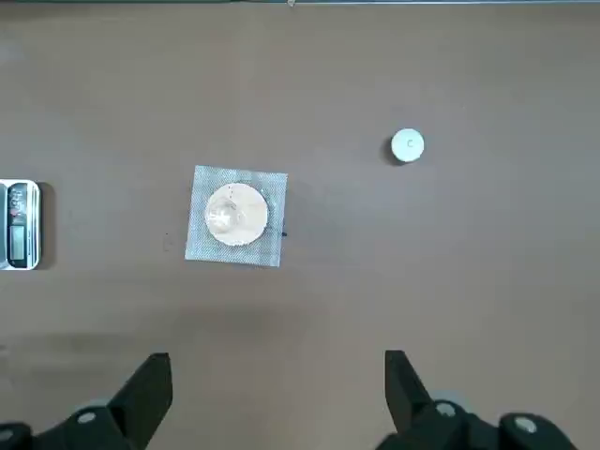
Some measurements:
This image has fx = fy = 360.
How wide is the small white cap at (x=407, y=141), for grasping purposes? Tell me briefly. Around 53 mm, I'd say.
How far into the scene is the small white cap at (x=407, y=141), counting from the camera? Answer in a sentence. The camera is 584 mm from the small white cap at (x=407, y=141).
